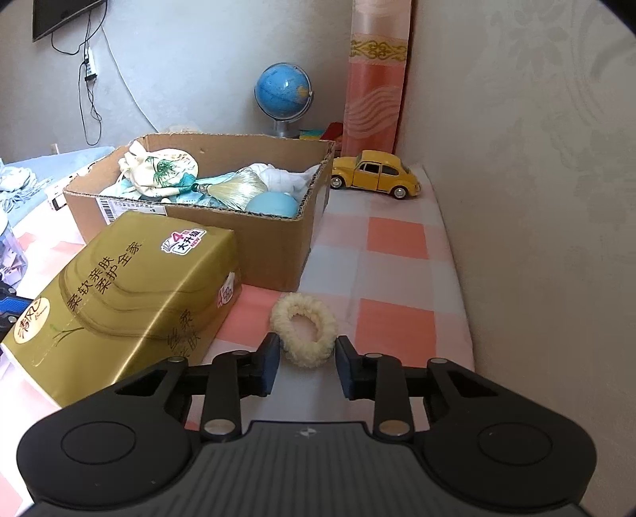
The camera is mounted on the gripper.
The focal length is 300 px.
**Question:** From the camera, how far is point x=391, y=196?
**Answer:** 33 centimetres

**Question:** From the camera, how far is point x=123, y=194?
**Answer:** 23 centimetres

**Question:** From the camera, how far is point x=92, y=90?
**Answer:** 103 centimetres

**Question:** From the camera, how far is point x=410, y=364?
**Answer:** 17 centimetres

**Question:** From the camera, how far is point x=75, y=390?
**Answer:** 9 centimetres

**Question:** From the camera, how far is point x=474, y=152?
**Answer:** 23 centimetres

